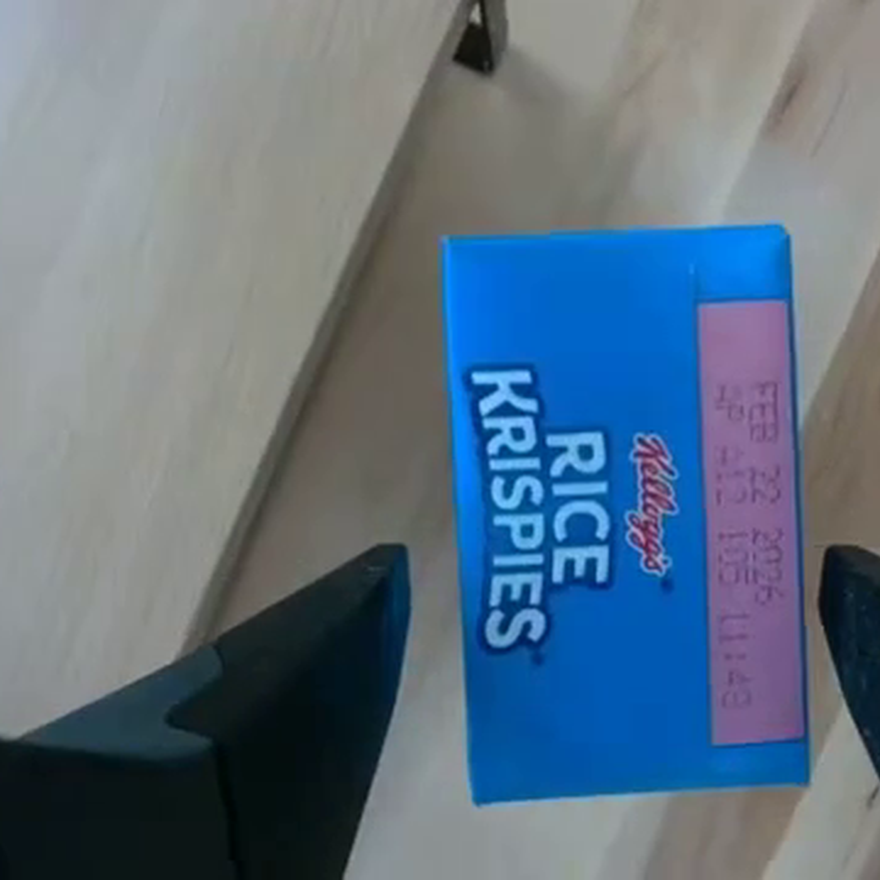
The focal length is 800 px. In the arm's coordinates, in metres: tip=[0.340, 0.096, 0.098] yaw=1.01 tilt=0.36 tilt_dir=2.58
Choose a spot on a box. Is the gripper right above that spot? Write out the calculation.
Box: pixel (617, 328)
Going straight down, the gripper lands at: (628, 585)
Error right in the picture ≈ -0.003 m
Error up in the picture ≈ 0.033 m
Picture right, in the arm's axes = (cos(yaw), sin(yaw)) = (cos(1.01), sin(1.01)) = (0.532, 0.847)
Picture up, in the arm's axes = (-sin(yaw), cos(yaw)) = (-0.847, 0.532)
Move = error right * picture right + error up * picture up = -0.003 * (0.532, 0.847) + 0.033 * (-0.847, 0.532) = (-0.030, 0.015) m
Target = tip + move = (0.340, 0.096) + (-0.030, 0.015) = (0.310, 0.111) m
Length of the move = sqrt((-0.030)^2 + 0.015^2) = 0.034 m
Lined up (within 0.02 m)? 0.034 >= 0.02, so no
